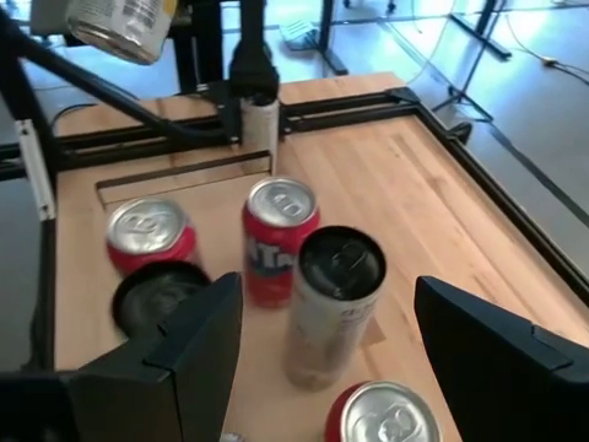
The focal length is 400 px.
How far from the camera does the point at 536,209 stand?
79.13 inches

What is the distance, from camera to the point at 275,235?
303 mm

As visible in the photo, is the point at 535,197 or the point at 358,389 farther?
the point at 535,197

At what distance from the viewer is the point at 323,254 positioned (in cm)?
24.5

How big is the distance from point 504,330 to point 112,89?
0.696m

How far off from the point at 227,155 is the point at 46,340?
0.416 metres

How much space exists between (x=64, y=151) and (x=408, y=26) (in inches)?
132.43

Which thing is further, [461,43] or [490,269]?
[461,43]

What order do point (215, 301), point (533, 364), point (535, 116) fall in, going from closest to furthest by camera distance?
point (533, 364) < point (215, 301) < point (535, 116)

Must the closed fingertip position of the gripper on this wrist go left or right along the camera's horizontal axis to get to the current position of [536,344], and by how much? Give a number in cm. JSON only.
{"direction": "right", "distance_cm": 2.9}

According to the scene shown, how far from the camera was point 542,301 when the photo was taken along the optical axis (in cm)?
58.8

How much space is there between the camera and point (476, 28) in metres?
3.246

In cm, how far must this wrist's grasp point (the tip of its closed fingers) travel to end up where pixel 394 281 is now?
51.2

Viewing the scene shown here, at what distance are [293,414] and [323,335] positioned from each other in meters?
0.111

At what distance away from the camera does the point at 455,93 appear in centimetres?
266.1

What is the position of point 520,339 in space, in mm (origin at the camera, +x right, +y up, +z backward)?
(40, -21, -69)

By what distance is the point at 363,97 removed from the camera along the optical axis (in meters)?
0.897

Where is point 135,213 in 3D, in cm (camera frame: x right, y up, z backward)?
(-11.7, 0.6, -29.5)

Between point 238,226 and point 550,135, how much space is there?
2.668 meters

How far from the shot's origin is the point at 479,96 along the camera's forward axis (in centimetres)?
270.4

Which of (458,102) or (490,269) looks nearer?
(490,269)

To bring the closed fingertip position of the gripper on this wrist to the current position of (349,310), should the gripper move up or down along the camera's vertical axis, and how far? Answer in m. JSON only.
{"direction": "down", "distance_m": 0.033}

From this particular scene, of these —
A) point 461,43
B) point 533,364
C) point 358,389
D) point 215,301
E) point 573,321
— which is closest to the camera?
point 533,364

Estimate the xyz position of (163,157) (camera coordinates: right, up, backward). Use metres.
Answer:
(-0.239, 0.116, -0.733)

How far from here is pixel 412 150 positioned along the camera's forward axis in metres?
0.807

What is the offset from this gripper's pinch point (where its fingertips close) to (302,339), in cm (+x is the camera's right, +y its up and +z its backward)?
(-0.7, -6.3, -16.6)

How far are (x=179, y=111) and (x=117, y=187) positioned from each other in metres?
0.424
